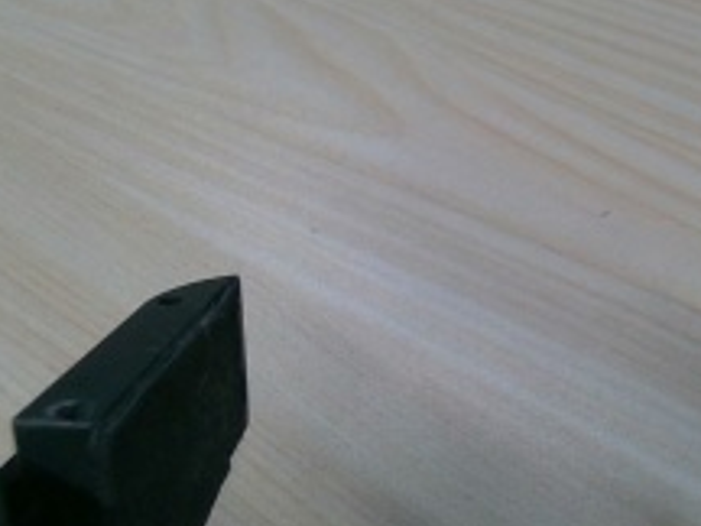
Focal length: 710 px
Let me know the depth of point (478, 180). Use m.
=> about 0.163 m
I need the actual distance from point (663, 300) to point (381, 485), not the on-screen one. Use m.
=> about 0.068 m
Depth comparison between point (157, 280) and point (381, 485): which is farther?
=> point (157, 280)
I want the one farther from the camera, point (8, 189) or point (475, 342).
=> point (8, 189)
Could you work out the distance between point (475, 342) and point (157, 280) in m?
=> about 0.070 m
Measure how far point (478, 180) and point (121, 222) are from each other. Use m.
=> about 0.083 m
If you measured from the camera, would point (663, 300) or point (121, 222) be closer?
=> point (663, 300)
